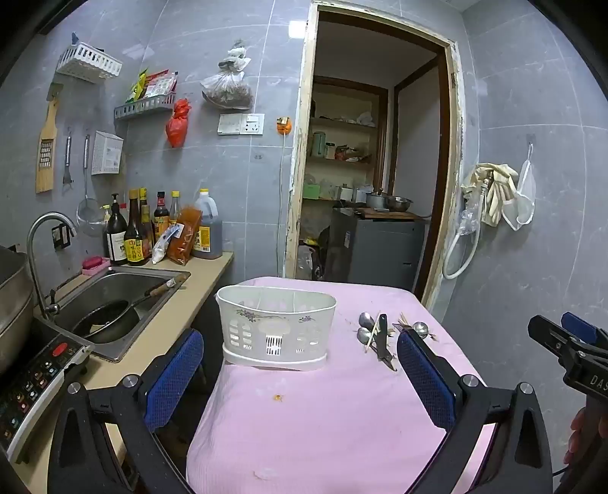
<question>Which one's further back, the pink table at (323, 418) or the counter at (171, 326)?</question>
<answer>Farther: the counter</answer>
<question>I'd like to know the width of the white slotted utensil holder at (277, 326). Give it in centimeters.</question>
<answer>I'd put it at 17.9 centimeters.</answer>
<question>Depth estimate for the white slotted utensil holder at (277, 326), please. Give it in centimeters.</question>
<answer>Around 34.1 centimeters.</answer>
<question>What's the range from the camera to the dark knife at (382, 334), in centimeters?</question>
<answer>About 48.5 centimeters from the camera.</answer>
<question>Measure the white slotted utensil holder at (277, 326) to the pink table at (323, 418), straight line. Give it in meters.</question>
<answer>~0.156 meters</answer>
